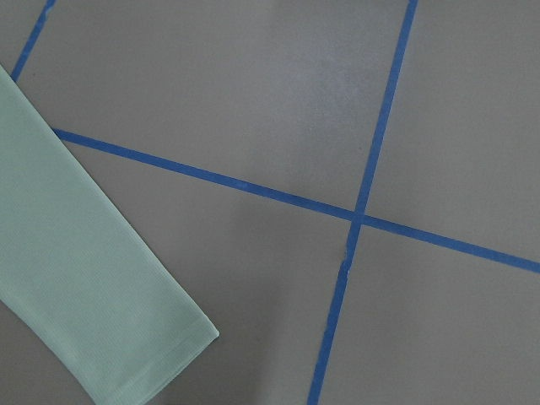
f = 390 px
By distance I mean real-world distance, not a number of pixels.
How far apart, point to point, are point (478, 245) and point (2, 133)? It comes to 0.507 metres.
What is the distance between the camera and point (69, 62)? 0.434 metres or so.
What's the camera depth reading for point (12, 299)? 0.380 metres from the camera.
